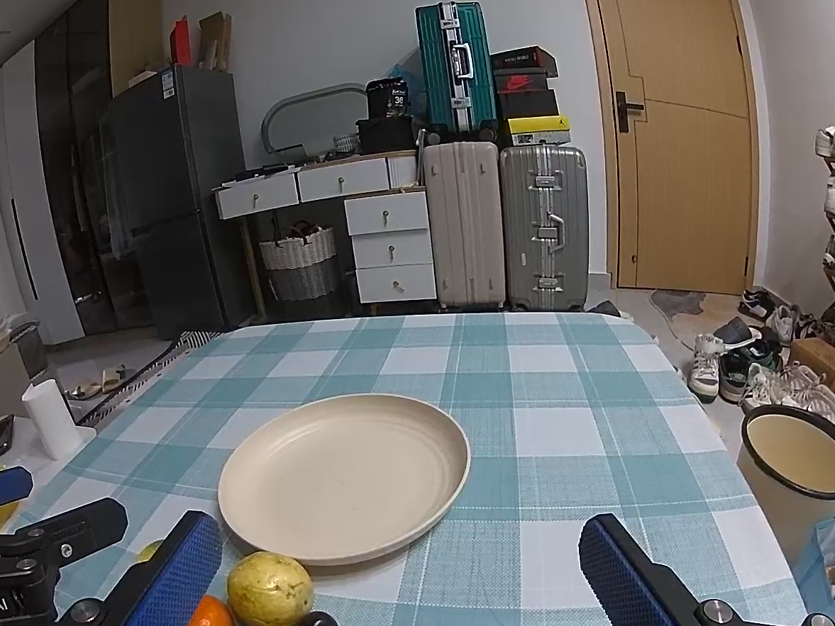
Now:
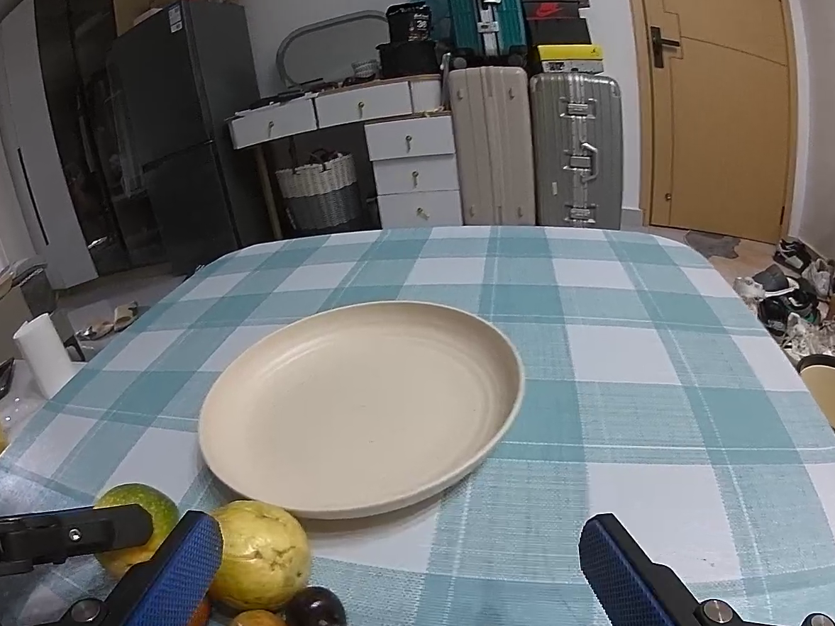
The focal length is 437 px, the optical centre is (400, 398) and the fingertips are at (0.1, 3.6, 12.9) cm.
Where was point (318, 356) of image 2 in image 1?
[311, 439]
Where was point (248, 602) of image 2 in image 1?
[269, 622]
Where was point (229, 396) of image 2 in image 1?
[241, 472]
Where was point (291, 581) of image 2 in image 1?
[300, 607]
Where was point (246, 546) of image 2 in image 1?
[269, 582]
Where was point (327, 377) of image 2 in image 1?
[318, 457]
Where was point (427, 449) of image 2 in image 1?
[396, 513]
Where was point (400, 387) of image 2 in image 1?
[376, 465]
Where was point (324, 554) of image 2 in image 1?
[321, 591]
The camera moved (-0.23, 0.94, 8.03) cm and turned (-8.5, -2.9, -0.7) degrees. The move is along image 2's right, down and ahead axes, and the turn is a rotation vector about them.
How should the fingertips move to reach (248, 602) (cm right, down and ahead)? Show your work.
In image 1: (269, 622)
Lens distortion: too large to triangulate
Depth by eye ≈ 15.7 cm
Right of the camera ≈ -6.2 cm
Down from the camera ≈ 8.4 cm
From the fingertips = (right, down, depth) − fingertips = (-6.2, 8.4, 15.7) − (0.1, 3.6, 12.9) = (-6.3, 4.8, 2.8) cm
Would closing now pinch that exact spot? no
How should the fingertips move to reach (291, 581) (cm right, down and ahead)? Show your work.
In image 1: (300, 607)
Lens distortion: too large to triangulate
Depth by eye ≈ 16.4 cm
Right of the camera ≈ -4.5 cm
Down from the camera ≈ 7.5 cm
From the fingertips = (right, down, depth) − fingertips = (-4.5, 7.5, 16.4) − (0.1, 3.6, 12.9) = (-4.6, 3.9, 3.5) cm
Would closing now pinch that exact spot? no
